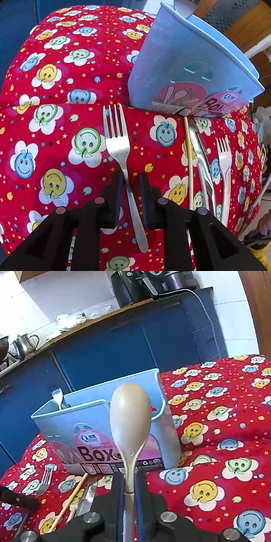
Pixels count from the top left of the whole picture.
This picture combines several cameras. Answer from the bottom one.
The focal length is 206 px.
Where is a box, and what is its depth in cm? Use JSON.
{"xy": [76, 423], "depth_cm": 24.9}
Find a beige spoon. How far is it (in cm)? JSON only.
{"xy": [129, 413], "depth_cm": 12.9}
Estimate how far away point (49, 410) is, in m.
0.321
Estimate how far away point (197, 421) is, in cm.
29.3
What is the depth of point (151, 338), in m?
1.025
